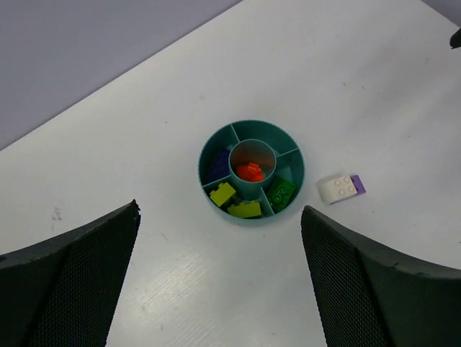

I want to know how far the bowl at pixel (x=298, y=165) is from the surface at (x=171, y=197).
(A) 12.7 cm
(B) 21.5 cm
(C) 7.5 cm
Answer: (B) 21.5 cm
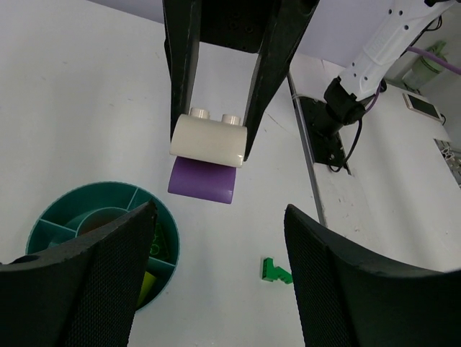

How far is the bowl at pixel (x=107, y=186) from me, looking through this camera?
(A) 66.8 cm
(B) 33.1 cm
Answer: (B) 33.1 cm
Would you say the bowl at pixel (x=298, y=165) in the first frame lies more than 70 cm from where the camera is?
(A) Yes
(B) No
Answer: (B) No
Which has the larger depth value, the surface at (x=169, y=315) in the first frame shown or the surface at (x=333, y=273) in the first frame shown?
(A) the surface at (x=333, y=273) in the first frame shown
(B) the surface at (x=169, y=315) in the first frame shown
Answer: (B) the surface at (x=169, y=315) in the first frame shown
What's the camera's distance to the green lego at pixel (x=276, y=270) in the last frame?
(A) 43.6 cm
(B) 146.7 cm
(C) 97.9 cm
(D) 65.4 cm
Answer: (A) 43.6 cm
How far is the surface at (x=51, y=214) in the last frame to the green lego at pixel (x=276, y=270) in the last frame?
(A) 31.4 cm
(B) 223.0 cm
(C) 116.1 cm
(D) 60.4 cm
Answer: (A) 31.4 cm
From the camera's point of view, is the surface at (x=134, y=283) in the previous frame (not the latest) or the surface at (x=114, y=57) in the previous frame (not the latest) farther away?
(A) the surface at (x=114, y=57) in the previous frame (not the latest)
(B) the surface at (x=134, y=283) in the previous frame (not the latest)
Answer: (A) the surface at (x=114, y=57) in the previous frame (not the latest)
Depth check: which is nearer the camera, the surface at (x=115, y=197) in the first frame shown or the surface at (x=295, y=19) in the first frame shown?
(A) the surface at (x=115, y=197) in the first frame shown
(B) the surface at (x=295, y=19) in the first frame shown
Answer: (A) the surface at (x=115, y=197) in the first frame shown
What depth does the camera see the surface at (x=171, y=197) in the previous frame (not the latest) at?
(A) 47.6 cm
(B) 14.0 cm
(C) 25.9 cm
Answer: (A) 47.6 cm
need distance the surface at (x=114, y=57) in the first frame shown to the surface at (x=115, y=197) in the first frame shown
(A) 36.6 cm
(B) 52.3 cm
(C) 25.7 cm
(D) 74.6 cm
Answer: (C) 25.7 cm
